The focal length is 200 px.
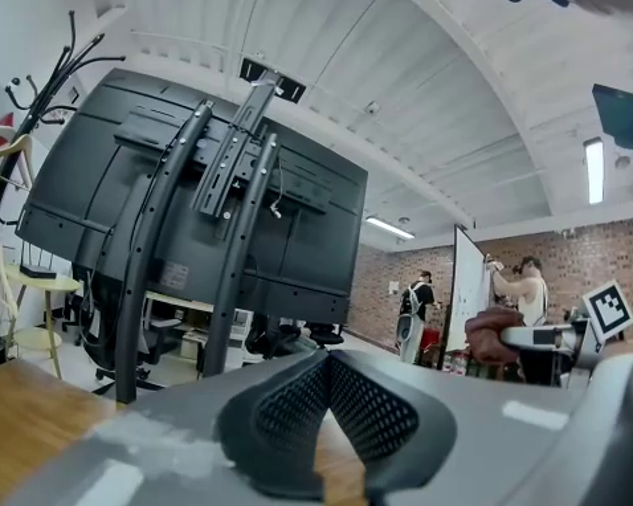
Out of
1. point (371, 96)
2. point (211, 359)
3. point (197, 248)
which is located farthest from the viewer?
point (371, 96)

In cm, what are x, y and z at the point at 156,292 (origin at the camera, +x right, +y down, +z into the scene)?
(-41.4, 10.3, 43.7)

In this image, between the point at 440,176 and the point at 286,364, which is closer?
the point at 286,364

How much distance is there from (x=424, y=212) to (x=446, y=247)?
33.81 inches

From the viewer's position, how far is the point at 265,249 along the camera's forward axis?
60.2 cm

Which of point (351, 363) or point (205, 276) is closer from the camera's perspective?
point (351, 363)

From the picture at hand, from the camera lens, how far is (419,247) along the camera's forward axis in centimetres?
408.5

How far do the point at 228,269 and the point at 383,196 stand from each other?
3312mm

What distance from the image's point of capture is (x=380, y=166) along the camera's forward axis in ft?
7.546

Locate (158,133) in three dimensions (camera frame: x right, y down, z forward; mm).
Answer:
(-431, -324, 412)

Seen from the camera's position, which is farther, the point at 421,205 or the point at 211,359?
the point at 421,205

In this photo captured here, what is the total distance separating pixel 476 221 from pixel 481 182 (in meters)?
1.255

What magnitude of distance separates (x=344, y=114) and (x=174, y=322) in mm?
2445

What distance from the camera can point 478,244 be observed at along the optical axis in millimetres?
2965

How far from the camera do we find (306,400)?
3.30 inches

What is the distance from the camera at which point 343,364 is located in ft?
0.310

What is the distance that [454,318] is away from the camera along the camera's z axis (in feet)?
3.769

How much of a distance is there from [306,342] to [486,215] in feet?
12.083

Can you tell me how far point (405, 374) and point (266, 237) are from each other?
0.576 metres

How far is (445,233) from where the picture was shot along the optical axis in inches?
142.20

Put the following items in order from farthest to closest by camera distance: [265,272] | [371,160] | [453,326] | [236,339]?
[236,339] → [371,160] → [453,326] → [265,272]

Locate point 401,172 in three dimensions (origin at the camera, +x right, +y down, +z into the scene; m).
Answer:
(1.121, -1.054, 2.397)

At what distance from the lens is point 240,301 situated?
21.40 inches
